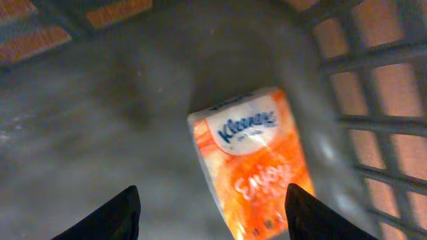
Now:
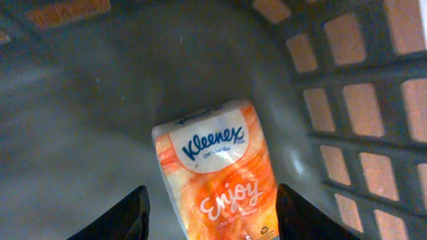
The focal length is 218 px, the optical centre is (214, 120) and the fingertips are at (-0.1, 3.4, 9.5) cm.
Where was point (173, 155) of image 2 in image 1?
[210, 138]
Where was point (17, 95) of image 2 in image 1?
[71, 89]
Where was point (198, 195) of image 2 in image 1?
[233, 176]
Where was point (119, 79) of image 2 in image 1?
[157, 72]
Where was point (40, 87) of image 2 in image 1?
[89, 81]
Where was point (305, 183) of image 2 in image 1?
[334, 168]
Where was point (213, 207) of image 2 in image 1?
[247, 187]
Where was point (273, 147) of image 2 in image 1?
[301, 133]
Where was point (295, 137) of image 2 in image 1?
[323, 122]
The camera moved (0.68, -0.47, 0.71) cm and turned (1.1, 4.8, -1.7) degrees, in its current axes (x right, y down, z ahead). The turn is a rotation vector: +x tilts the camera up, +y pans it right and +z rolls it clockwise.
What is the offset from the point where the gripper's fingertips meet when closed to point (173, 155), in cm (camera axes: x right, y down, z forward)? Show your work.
Match in image 1: (210, 138)
Lens distortion: small
Without the rotation = (210, 138) rotated by (-1.1, -4.8, 1.7) degrees = (191, 142)
Disparity in x = 191 - 173 = 18 px
Pixels from centre = 191 - 214 = -23 px
Depth = (focal length * move right - pixels from centre * move ahead) / disparity = (218 * 0.68 - (-23) * 0.71) / 18 = (148.24 - (-16.33)) / 18 = 164.57 / 18 = 9.1 cm
Right of the camera = (x - centre x) * depth / focal length = (173 - 214) * 9.1 / 218 = -1.7 cm
Down from the camera = (y - centre y) * depth / focal length = (155 - 120) * 9.1 / 218 = 1.5 cm
From the fingertips = (right, down, depth) - fingertips = (-1.7, 1.5, 9.1) - (-0.1, 3.4, 9.5) = (-1.6, -1.9, -0.4) cm
Would the fingertips close on that exact spot? no
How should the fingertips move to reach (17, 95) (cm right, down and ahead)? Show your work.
Match in image 1: (71, 89)
Lens distortion: small
Without the rotation = (71, 89) rotated by (-1.1, -4.8, 1.7) degrees = (45, 87)
Disparity in x = 45 - 17 = 28 px
Pixels from centre = 45 - 214 = -169 px
Depth = (focal length * move right - pixels from centre * move ahead) / disparity = (218 * 0.68 - (-169) * 0.71) / 28 = (148.24 - (-119.99)) / 28 = 268.23 / 28 = 9.6 cm
Right of the camera ≈ -8.8 cm
Down from the camera ≈ -1.1 cm
From the fingertips = (right, down, depth) - fingertips = (-8.8, -1.1, 9.6) - (-0.1, 3.4, 9.5) = (-8.7, -4.5, 0.1) cm
Would the fingertips close on that exact spot? no
